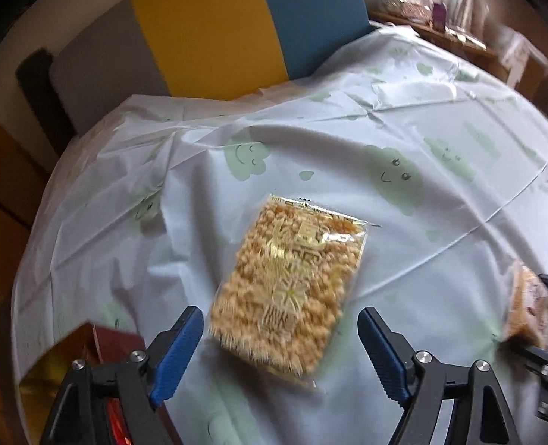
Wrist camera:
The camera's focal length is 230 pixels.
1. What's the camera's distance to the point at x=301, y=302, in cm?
11.7
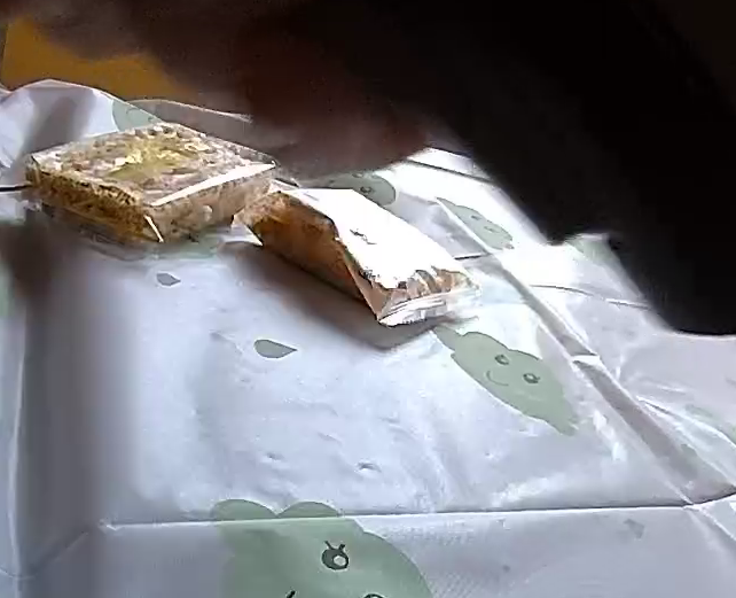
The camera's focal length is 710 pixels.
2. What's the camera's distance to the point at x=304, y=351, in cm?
22.7
